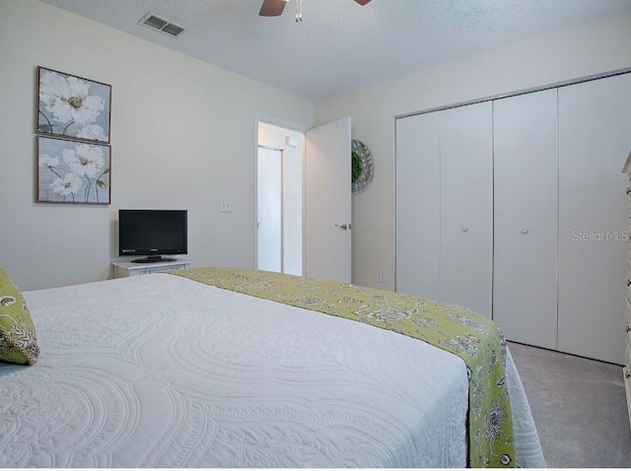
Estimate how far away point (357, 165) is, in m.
3.857
